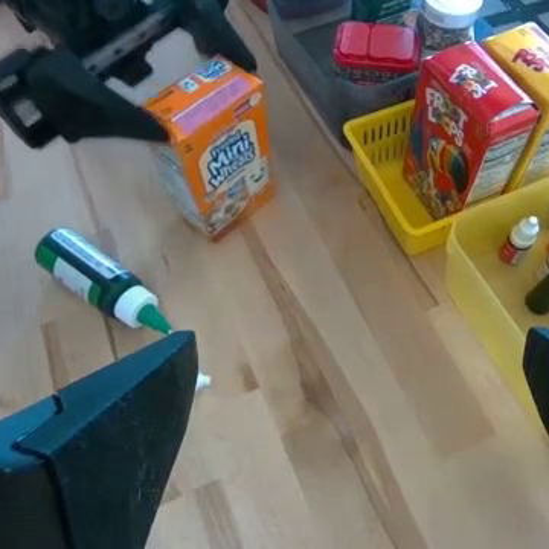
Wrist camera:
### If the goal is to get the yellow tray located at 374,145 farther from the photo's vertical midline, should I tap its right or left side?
left

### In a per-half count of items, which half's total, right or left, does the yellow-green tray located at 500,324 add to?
right

